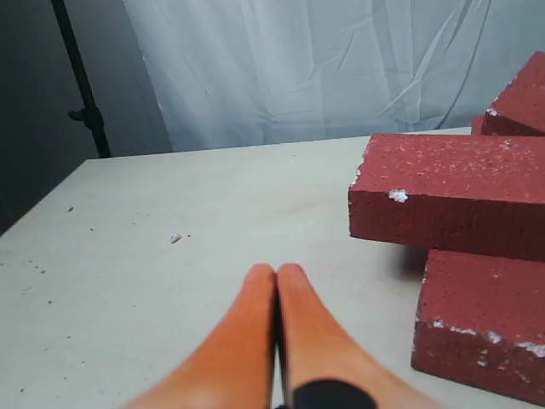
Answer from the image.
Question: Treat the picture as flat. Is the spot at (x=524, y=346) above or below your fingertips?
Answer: below

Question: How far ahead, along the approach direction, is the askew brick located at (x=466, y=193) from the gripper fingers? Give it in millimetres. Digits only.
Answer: 177

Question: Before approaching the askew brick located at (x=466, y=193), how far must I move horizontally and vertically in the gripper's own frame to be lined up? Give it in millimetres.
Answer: right 136, down 39

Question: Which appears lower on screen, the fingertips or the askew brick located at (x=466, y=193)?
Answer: the fingertips

